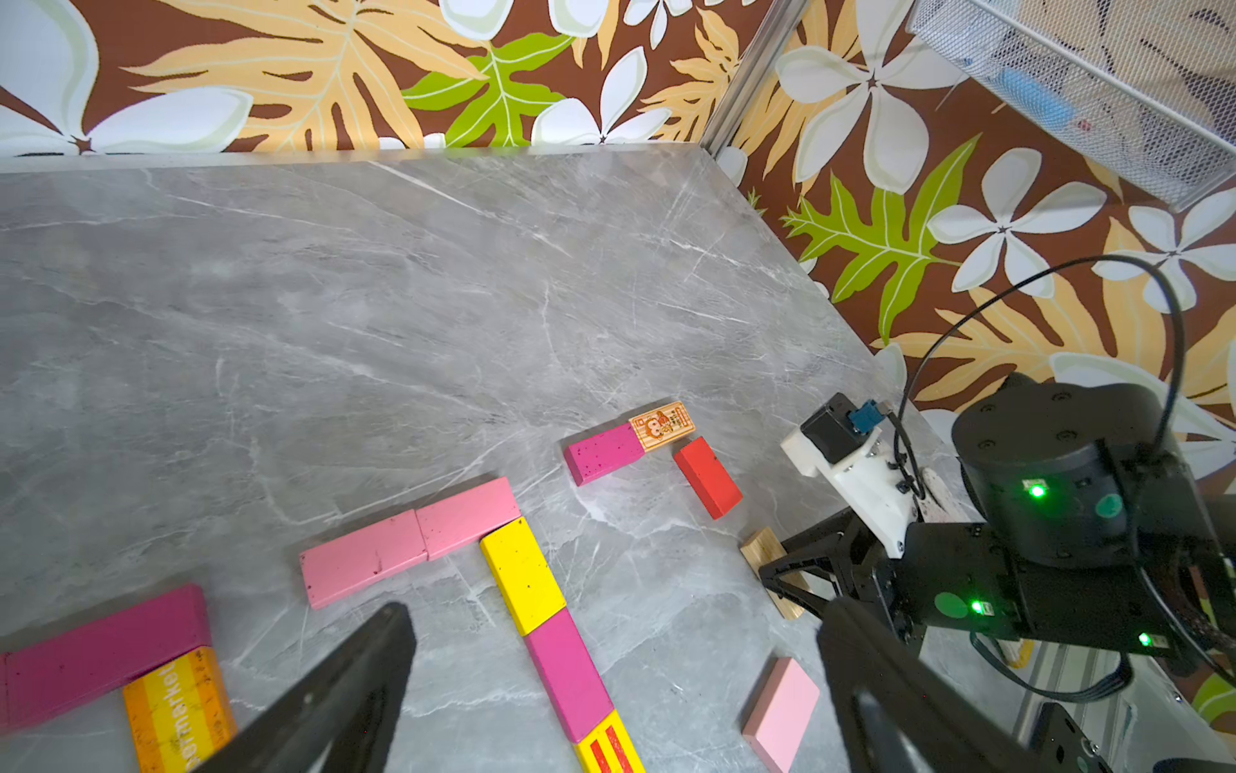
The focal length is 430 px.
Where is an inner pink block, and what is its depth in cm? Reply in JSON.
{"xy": [371, 554], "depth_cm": 24.9}
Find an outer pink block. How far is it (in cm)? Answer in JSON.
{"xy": [779, 720], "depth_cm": 29.2}
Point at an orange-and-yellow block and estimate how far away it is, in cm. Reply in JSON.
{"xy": [182, 723], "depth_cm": 19.2}
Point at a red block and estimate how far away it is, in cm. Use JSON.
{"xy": [714, 487], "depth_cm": 36.4}
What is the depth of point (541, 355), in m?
0.380
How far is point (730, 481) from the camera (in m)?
0.372
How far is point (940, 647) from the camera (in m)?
0.389
